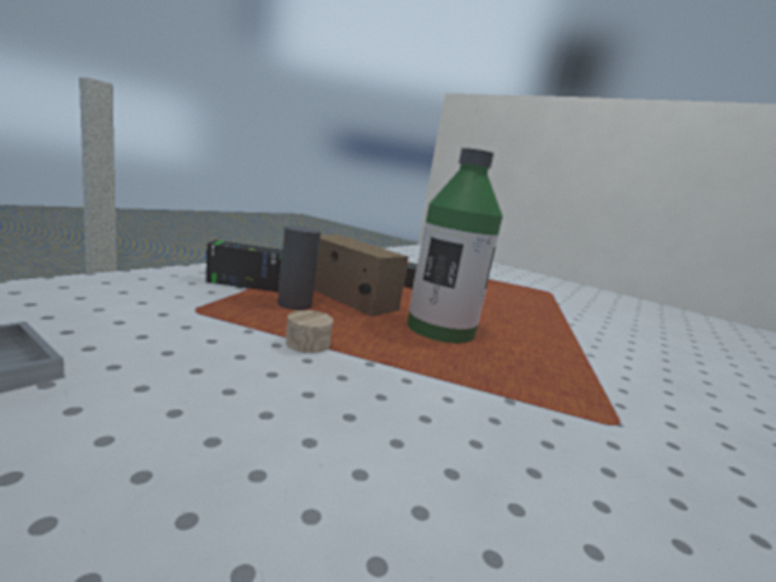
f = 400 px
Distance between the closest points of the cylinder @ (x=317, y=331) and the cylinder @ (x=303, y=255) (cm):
6.0
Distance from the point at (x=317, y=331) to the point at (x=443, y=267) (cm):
12.6
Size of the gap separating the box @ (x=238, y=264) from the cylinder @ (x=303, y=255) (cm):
1.7
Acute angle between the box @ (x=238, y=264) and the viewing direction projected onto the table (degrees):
85
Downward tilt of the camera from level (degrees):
15
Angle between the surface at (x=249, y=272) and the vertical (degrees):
0
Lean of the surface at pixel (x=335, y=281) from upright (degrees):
0
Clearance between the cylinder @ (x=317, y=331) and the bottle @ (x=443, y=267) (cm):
9.2
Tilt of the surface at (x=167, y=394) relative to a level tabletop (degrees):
0
